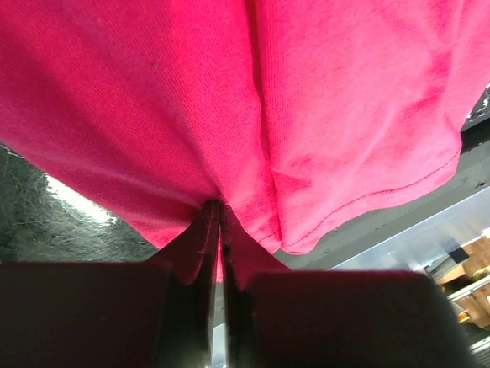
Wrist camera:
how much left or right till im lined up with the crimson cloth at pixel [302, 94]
right 2.5 centimetres
